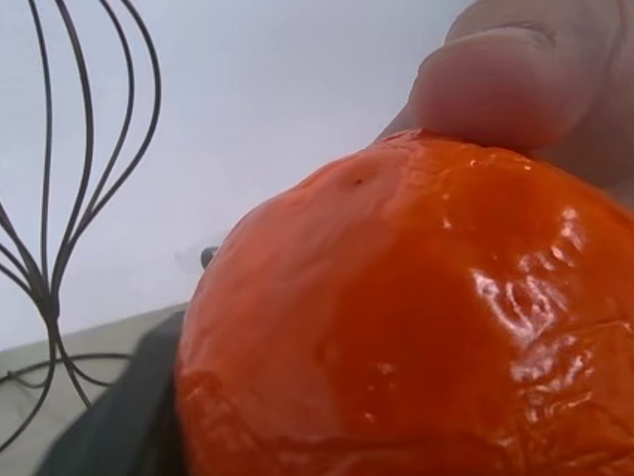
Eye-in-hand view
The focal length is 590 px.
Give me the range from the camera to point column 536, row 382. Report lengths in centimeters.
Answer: Roughly 5.3 centimetres from the viewpoint.
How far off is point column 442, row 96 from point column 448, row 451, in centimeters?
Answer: Just about 4.6 centimetres.
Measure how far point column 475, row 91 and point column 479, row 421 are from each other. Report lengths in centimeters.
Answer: Around 4.3 centimetres, point to point.
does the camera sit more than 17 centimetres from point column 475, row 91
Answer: No.
